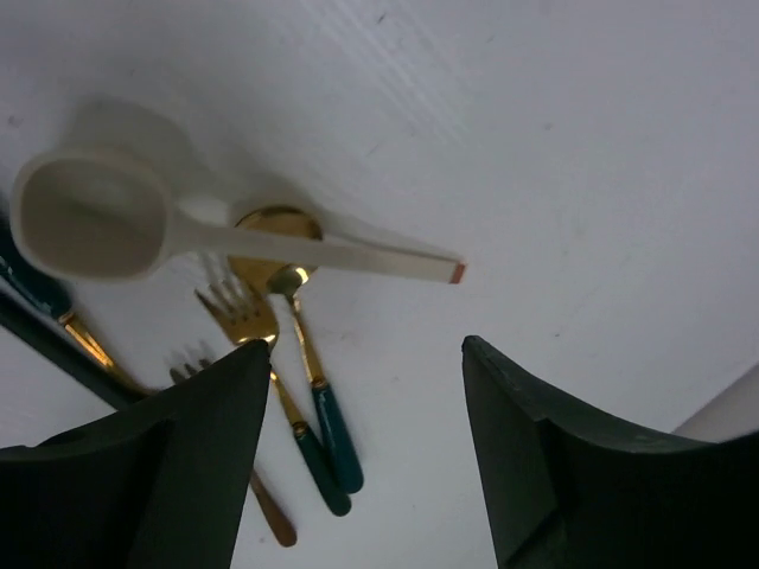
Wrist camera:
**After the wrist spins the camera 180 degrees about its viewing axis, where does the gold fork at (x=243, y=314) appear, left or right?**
right

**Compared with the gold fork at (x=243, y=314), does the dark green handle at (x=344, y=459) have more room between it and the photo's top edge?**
yes

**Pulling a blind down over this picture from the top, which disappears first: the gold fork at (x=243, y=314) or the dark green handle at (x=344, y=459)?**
the gold fork

